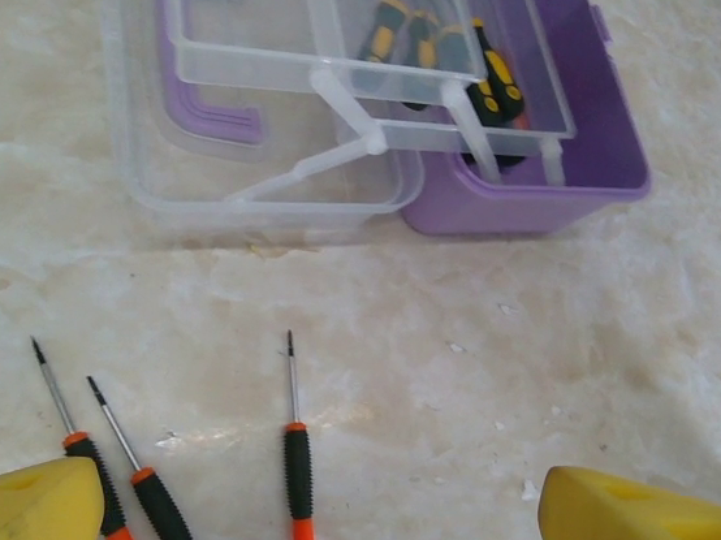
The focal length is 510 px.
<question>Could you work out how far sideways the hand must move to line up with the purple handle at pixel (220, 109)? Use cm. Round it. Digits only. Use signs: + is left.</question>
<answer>+6</answer>
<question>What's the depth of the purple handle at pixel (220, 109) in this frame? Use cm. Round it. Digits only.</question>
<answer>31</answer>
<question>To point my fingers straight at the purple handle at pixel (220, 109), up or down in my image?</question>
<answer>up</answer>
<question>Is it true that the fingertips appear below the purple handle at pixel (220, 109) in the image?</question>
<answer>yes</answer>
